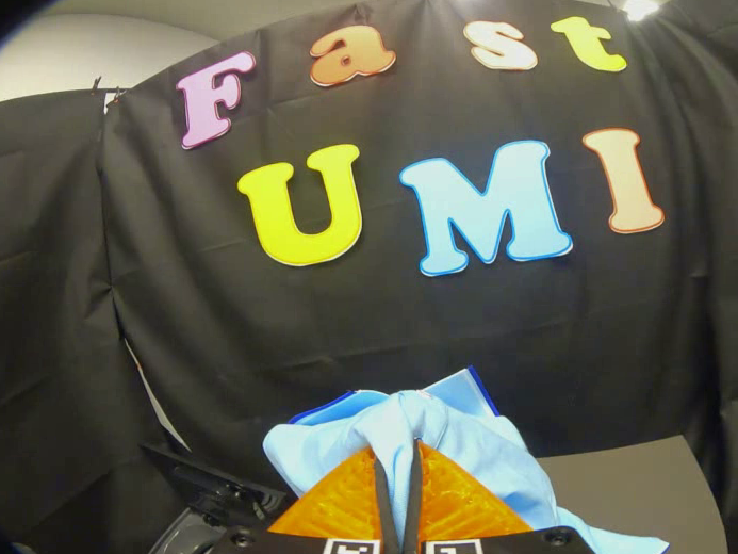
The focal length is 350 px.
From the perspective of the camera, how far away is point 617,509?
0.17 m

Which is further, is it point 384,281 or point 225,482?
point 384,281

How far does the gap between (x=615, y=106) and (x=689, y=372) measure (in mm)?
888

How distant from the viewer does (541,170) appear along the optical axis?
708 mm

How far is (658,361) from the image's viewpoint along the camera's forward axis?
0.68 meters

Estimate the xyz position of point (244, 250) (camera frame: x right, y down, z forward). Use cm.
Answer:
(-32.6, -8.3, 87.3)

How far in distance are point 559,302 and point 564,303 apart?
0.01 m

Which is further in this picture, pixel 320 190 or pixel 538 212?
pixel 320 190

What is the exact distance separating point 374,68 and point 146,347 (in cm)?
105.5

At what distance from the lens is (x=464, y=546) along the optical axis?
0.183 ft

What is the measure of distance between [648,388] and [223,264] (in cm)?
123.7

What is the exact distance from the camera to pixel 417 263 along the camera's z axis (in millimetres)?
814

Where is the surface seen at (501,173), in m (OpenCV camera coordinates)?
(0.296, -0.282, 0.733)

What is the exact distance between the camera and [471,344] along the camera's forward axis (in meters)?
0.79

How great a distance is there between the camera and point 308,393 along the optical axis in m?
0.88

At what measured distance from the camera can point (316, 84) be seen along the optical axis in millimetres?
793

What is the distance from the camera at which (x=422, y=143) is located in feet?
2.52

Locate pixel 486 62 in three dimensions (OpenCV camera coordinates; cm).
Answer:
(27.6, -65.1, 70.2)

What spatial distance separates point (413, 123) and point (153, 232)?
758 mm

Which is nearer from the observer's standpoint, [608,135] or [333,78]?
[608,135]

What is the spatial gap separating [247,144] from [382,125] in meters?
0.36
